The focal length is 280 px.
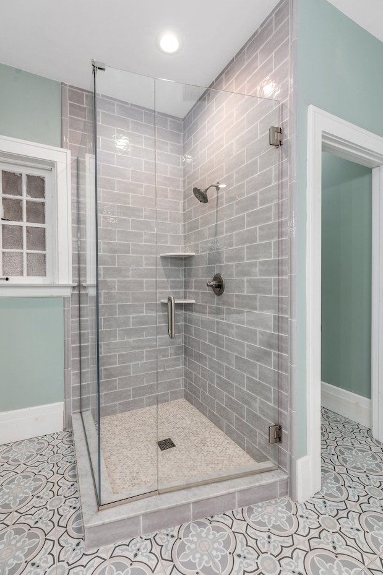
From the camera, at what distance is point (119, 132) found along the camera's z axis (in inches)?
57.0

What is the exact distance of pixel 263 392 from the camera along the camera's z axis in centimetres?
159

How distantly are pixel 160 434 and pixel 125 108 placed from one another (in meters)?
1.72

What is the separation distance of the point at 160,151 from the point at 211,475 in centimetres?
173

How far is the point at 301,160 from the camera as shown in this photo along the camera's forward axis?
144 centimetres

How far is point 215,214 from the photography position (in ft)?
5.56

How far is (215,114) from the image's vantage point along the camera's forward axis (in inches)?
68.1

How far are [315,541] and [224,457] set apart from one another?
0.56 m

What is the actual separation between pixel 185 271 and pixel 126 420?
0.86 m

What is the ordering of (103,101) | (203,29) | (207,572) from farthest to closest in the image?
(203,29) → (103,101) → (207,572)

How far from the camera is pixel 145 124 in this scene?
58.9 inches

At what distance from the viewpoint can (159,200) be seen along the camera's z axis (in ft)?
5.13

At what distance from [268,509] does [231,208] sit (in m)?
1.57

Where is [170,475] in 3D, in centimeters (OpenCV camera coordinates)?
(-10, 93, 141)

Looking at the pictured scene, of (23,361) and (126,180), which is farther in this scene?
(23,361)

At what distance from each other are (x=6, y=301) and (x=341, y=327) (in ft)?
8.61

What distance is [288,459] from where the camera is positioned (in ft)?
4.80

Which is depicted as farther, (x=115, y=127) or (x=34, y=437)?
(x=34, y=437)

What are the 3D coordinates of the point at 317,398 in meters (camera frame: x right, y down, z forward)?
(0.67, 0.58, 1.49)

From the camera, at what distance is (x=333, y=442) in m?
1.94

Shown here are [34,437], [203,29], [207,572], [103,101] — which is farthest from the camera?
[34,437]

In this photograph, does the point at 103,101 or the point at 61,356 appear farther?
the point at 61,356

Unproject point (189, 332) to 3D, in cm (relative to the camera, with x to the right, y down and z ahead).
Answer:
(-1, 28, 174)
